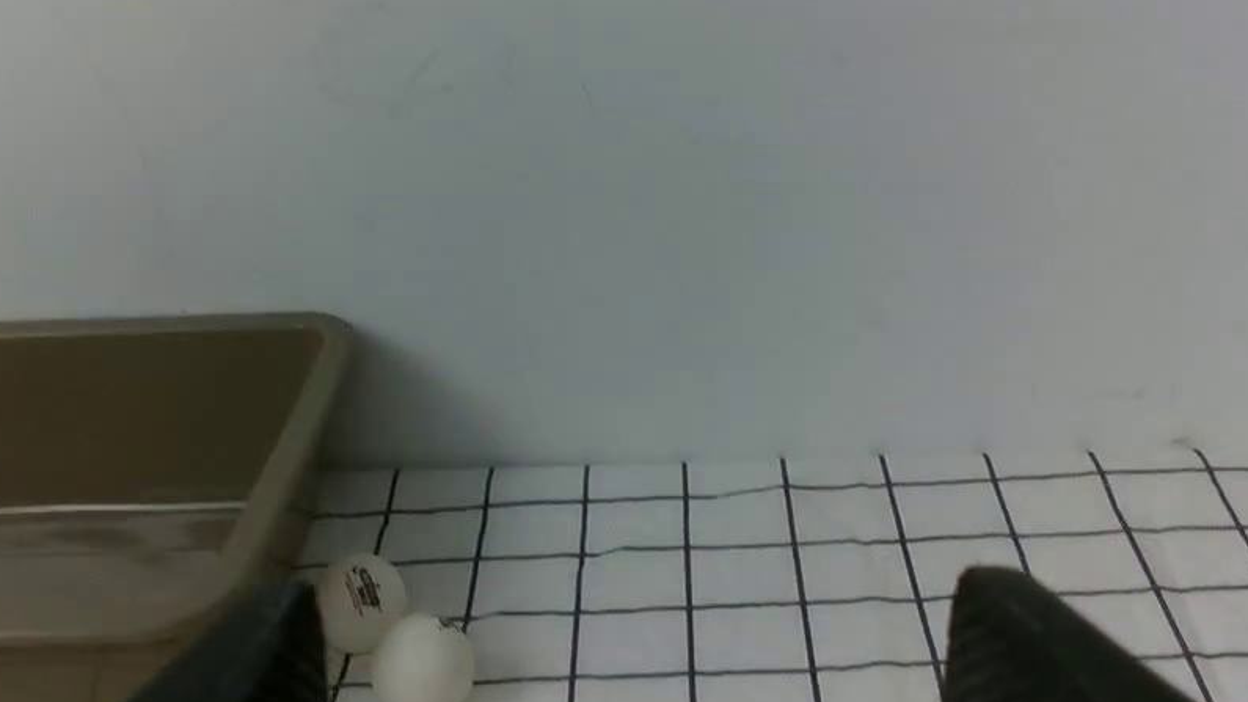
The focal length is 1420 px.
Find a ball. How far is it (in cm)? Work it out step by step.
Pixel: (424, 661)
Opposite edges: (378, 647), (468, 695)
Size in the image = √((468 - 378)² + (695 - 647)²) = 102 px
Actual size ≈ 3.9 cm
Depth = focal length · actual size / size in the image = 1420 · 3.9 / 102 = 54.3 cm
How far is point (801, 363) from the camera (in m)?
0.659
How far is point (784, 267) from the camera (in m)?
0.636
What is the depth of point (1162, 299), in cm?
62.1
